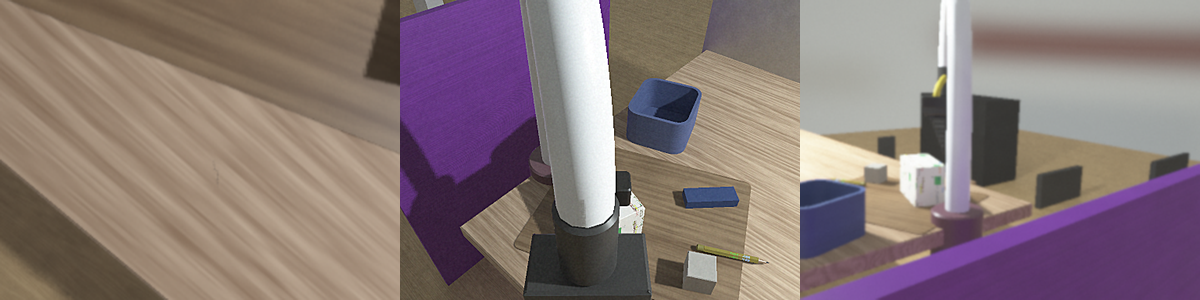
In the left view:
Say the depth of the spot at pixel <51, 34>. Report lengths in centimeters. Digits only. 16.2
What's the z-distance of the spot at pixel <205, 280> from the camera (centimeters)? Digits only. 18.6
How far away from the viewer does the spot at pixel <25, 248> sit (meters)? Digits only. 0.858
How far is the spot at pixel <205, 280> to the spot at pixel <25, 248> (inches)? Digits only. 30.3
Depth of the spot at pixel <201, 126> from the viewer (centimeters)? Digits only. 17.3
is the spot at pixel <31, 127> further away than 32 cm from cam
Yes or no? No.
